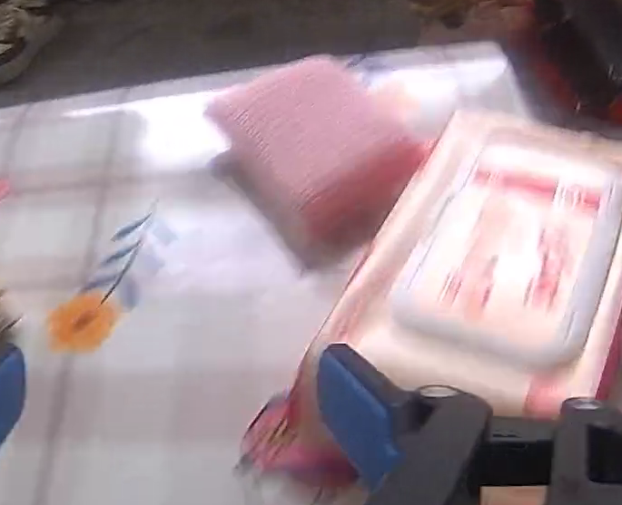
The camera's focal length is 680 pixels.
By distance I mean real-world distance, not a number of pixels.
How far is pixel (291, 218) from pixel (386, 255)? 0.084 m
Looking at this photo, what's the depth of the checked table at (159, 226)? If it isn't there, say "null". 0.373 m
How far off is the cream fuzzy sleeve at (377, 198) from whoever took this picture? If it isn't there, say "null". null
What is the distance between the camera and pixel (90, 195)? 0.395 m
